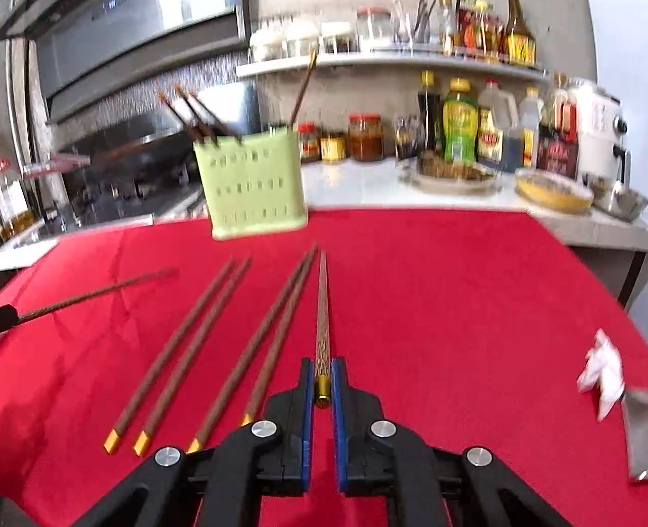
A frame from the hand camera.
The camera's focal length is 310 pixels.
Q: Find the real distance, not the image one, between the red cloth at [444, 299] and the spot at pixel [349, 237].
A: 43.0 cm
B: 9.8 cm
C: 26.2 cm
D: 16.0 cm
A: D
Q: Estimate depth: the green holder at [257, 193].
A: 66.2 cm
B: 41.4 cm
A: B
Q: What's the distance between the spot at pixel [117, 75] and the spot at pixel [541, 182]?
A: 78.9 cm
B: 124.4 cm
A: B
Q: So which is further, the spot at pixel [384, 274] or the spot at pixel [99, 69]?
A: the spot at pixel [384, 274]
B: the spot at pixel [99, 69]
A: B
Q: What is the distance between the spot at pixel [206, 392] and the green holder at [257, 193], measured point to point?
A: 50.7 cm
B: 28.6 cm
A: B
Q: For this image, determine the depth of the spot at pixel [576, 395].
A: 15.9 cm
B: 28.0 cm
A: A
